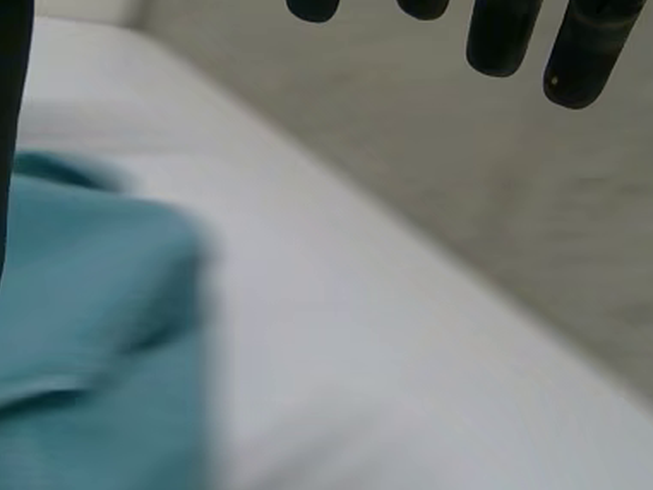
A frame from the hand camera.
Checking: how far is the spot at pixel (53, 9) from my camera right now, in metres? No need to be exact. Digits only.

0.92

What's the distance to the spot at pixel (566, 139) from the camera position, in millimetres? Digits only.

679

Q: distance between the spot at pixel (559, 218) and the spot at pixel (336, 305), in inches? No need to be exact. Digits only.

10

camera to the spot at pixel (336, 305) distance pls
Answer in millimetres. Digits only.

629

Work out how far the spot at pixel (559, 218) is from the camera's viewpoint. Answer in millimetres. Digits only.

694

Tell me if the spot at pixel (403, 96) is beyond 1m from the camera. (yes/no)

no

